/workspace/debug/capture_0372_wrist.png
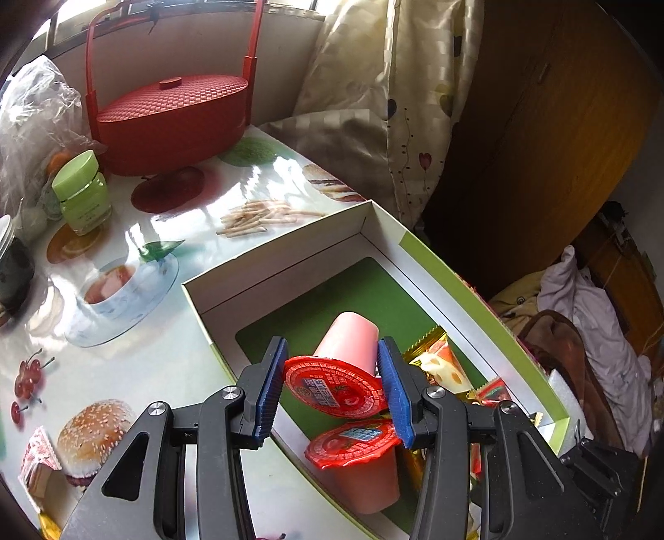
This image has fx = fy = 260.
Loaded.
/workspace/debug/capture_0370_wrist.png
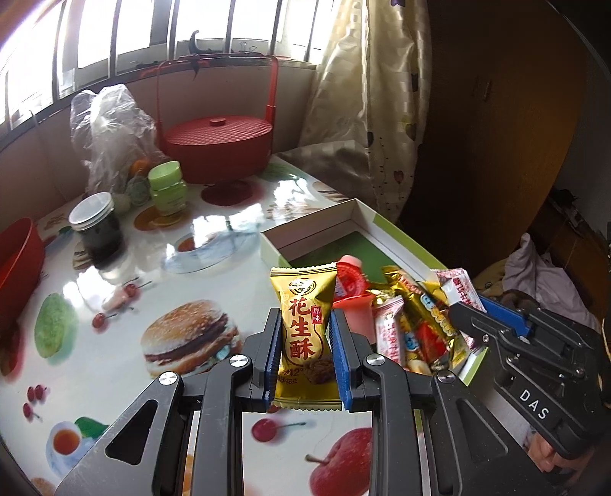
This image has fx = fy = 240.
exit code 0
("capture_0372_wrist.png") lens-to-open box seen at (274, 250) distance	15.5 cm
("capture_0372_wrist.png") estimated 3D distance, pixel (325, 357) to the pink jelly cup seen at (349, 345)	1.4 cm
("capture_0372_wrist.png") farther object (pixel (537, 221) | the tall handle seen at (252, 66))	Pixel (537, 221)
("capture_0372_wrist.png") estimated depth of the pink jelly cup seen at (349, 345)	10.5 cm
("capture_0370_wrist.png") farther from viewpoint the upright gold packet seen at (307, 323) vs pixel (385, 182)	Pixel (385, 182)
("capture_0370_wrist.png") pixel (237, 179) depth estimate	38.5 cm
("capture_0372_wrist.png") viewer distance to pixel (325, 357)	9.6 cm
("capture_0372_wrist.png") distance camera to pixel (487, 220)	73.9 cm
